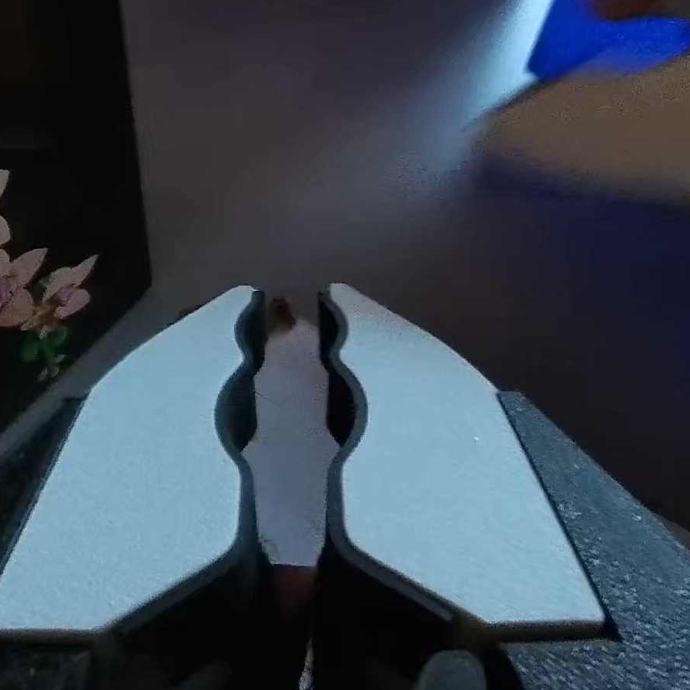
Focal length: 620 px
Operator: If I'm looking through this camera, how far away is the spot at (473, 447)?
(A) 5.8cm (B) 8.7cm
Robot: B
Operator: Quick one: depth of the spot at (681, 605)?
(A) 27.1cm (B) 6.9cm (C) 13.7cm (D) 53.6cm
Robot: B
Operator: Depth check: which is nearer the camera, the spot at (542, 88) or the spot at (554, 333)?
(A) the spot at (554, 333) (B) the spot at (542, 88)
Robot: B
Operator: the spot at (573, 292) further than 60cm from cam
(A) Yes (B) No
Robot: B
Operator: From the spot at (202, 167), how far is the spot at (406, 41)?
(A) 28.9cm (B) 15.2cm (C) 8.0cm
Robot: B
Operator: How much more remote from the camera is the spot at (406, 41) than the spot at (202, 167)?
(A) 7.3cm (B) 2.3cm (C) 1.3cm (D) 4.2cm
Robot: A
Operator: Estimate the true distance between the spot at (554, 333) and the spot at (473, 447).
(A) 36.8cm (B) 19.4cm
Robot: B
